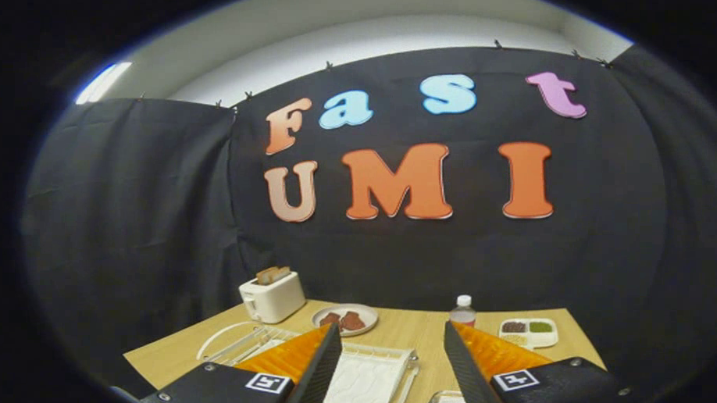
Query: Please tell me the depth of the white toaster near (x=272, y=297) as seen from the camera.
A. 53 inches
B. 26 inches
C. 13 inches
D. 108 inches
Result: B
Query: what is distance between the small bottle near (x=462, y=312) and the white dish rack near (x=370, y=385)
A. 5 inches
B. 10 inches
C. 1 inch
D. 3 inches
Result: B
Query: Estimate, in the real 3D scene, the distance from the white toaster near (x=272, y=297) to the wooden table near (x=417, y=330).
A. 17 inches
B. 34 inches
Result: A
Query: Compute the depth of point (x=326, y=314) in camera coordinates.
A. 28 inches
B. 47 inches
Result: A
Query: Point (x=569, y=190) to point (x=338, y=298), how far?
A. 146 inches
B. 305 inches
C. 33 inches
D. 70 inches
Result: C
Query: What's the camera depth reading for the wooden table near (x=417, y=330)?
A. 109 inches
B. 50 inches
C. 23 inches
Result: C
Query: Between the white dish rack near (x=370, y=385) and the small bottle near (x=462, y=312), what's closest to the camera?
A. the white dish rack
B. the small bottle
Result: A
